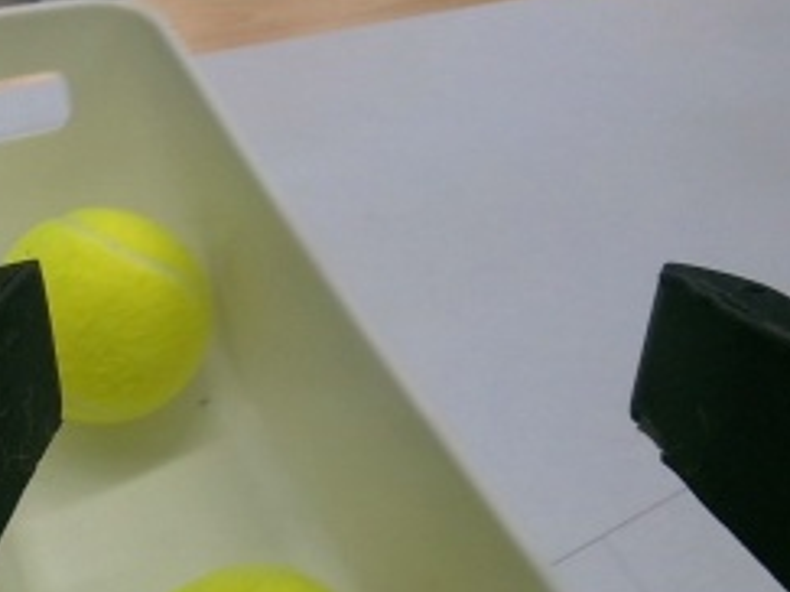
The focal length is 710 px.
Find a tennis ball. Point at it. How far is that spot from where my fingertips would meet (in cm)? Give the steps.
Where the fingertips would meet: at (333, 330), depth ≈ 10.8 cm
Tennis ball: at (128, 287), depth ≈ 20.0 cm
Forward = object depth - fingertip depth = 20.0 - 10.8 = 9.2 cm
Right of the fingertips ≈ -5.4 cm
Down from the fingertips ≈ -1.6 cm
Distance = √(forward² + right² + down²) = √(9.2² + (-5.4)² + (-1.6)²) = 10.8 cm
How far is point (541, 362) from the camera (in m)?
0.279
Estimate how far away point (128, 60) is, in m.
0.230
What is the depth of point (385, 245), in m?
0.306
